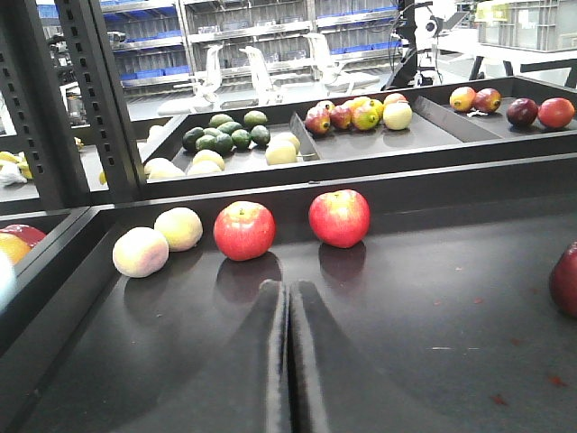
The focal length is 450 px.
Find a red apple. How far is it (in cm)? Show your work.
Position in the image: (245, 227)
Edge pixels: (214, 230), (275, 230)
Size in the image = 275 - 214 = 61 px
Real size ≈ 9.7 cm
Distance = focal length * real size / size in the image = 450 * 9.7 / 61 = 71.6 cm
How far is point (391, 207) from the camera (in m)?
0.825
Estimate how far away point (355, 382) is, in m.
0.072
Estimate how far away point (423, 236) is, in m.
0.732
